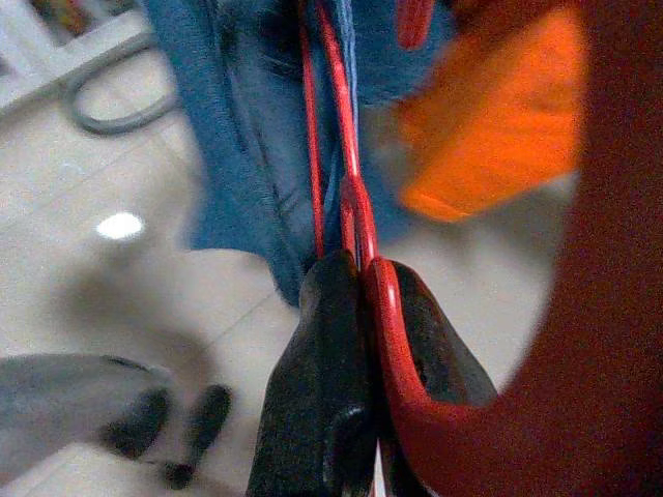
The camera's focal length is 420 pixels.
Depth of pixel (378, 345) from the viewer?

Maybe 6.9 cm.

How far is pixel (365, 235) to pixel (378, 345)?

Straight line: 3.3 cm.

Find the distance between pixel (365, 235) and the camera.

Somewhere near 9.6 cm.

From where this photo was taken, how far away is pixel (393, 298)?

Around 7.0 cm.

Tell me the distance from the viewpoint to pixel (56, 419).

Looks like 31.2 cm.

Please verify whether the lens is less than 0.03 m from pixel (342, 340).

nope

